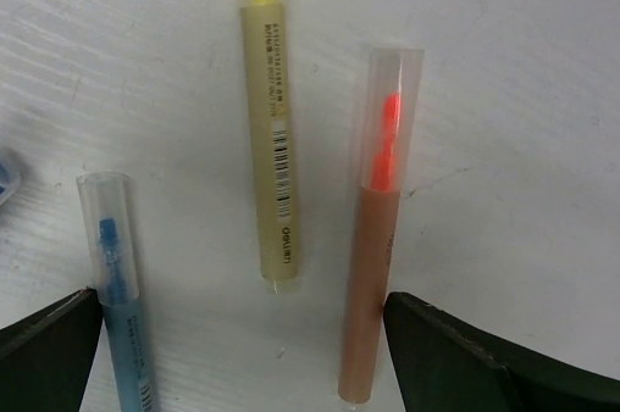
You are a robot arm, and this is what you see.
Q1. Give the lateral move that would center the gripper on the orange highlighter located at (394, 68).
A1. right by 0.04 meters

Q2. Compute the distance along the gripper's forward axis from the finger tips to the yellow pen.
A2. ~0.03 meters

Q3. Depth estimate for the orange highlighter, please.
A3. ~0.13 meters

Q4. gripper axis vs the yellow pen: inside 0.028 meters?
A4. no

